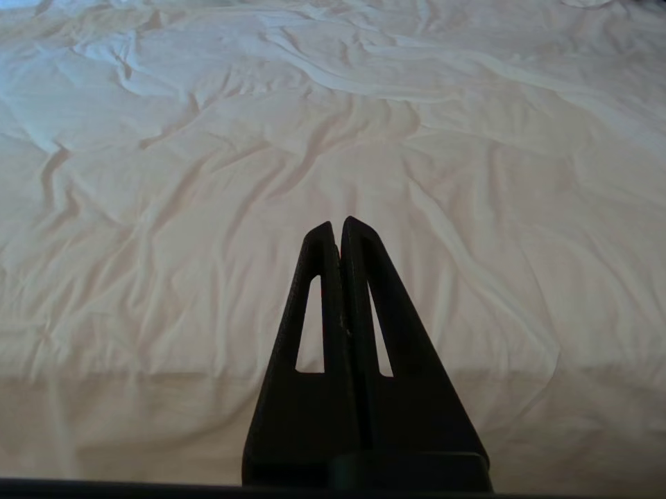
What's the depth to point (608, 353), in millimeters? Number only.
370
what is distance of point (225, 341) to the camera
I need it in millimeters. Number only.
363
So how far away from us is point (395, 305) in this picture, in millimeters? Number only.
112
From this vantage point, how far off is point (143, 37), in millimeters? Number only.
826
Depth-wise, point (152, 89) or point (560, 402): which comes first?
point (560, 402)
